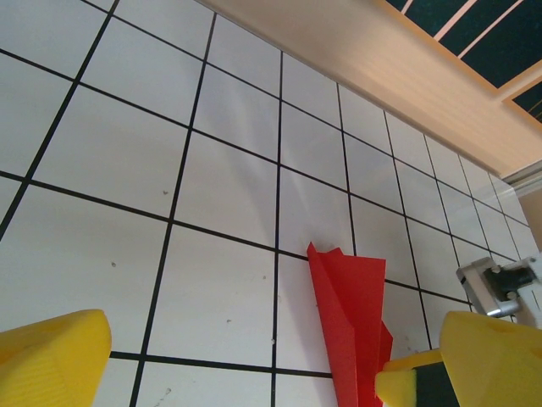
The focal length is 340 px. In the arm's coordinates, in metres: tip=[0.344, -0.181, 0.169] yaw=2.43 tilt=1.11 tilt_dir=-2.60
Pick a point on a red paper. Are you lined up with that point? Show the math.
Red paper: pixel (349, 281)
Spot straight below the gripper: (133, 373)
Offset right in the image ≈ 0.155 m
Offset up in the image ≈ 0.077 m
Image right, in the arm's axes = (cos(yaw), sin(yaw)) = (cos(2.43), sin(2.43)) = (-0.757, 0.653)
Image up, in the arm's axes = (-sin(yaw), cos(yaw)) = (-0.653, -0.757)
Move = offset right × image right + offset up × image up = 0.155 × (-0.757, 0.653) + 0.077 × (-0.653, -0.757) = (-0.168, 0.043) m
New position = tip + move = (0.344, -0.181) + (-0.168, 0.043) = (0.176, -0.138) m
Distance to move = √((-0.168)² + 0.043²) = 0.173 m
Lined up (within 0.02 m)? 0.173 ≥ 0.02, so no
